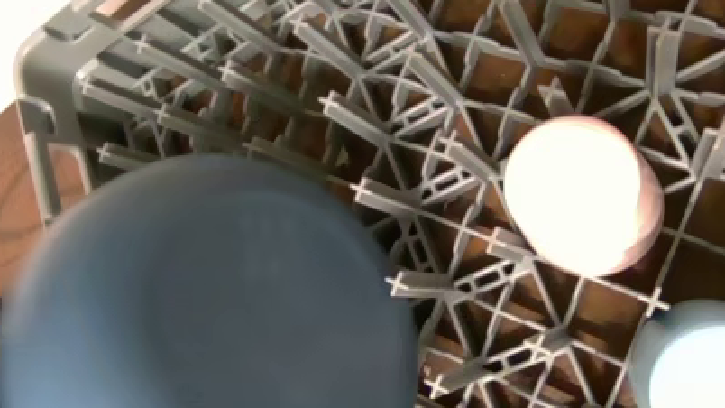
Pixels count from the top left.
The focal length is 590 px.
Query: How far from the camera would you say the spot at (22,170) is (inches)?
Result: 22.6
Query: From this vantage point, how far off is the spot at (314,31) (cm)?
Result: 35.6
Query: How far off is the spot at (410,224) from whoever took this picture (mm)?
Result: 373
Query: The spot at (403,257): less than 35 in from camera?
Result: Yes
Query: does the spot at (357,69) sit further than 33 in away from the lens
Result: No
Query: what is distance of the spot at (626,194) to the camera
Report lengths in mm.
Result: 238
